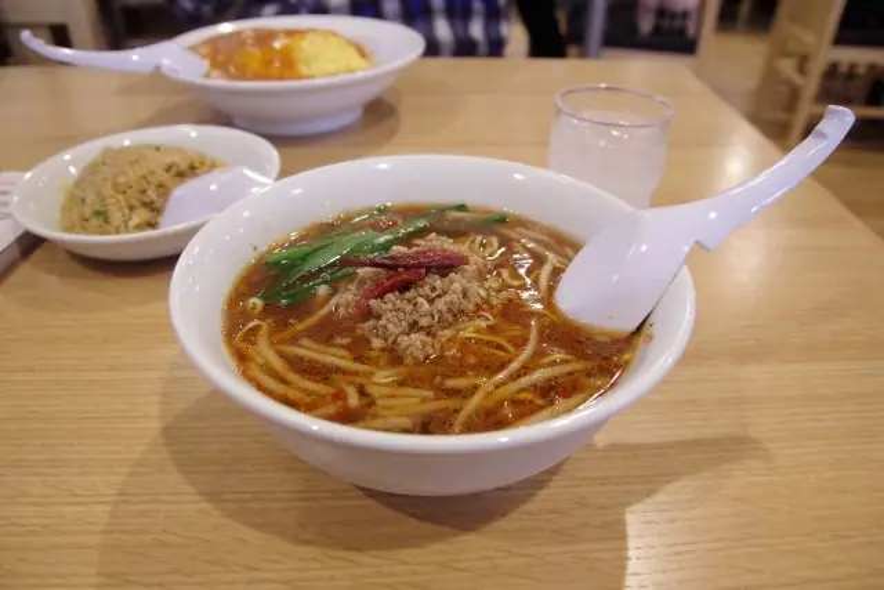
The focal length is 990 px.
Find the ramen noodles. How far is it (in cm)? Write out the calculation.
Position in the image: (419, 321)
Edges: (228, 308), (638, 337)
Apparent span = sqrt((638 - 228)^2 + (337 - 308)^2) = 411 px
Physical span: about 17.1 cm
Distance from the camera = focal length * physical span / apparent span = 990 * 17.1 / 411 = 41.2 cm
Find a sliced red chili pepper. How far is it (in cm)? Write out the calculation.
Position in the image: (408, 260)
Edges: (337, 261), (467, 259)
Apparent span = sqrt((467 - 337)^2 + (261 - 259)^2) = 130 px
Physical span: about 5.6 cm
Distance from the camera = focal length * physical span / apparent span = 990 * 5.6 / 130 = 42.6 cm
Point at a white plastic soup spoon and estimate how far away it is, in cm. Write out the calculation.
Position in the image: (671, 236)
Edges: (564, 311), (854, 118)
Apparent span = sqrt((854 - 564)^2 + (311 - 118)^2) = 348 px
Physical span: about 13.9 cm
Distance from the camera = focal length * physical span / apparent span = 990 * 13.9 / 348 = 39.5 cm
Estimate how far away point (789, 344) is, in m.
0.457
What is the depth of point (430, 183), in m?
0.477
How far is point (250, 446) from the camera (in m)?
0.399
